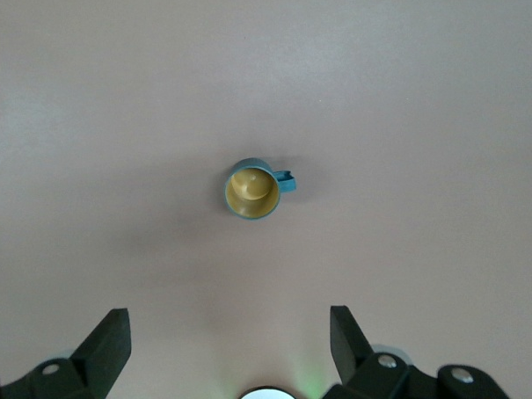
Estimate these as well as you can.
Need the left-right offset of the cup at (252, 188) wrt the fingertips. Right 0.6 inches.
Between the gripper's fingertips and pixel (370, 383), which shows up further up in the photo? The gripper's fingertips.
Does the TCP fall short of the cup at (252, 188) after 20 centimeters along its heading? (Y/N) Y.
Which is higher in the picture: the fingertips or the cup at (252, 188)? The cup at (252, 188).
